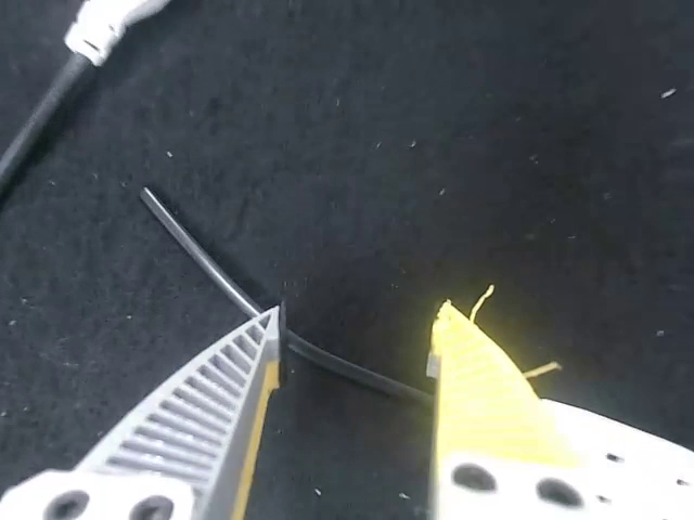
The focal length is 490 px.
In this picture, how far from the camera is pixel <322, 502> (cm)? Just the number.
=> 14.7
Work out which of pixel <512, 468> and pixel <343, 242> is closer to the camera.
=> pixel <512, 468>
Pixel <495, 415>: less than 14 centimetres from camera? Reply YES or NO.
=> YES
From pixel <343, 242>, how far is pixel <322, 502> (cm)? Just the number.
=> 7.8
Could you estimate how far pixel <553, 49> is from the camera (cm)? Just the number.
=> 16.6
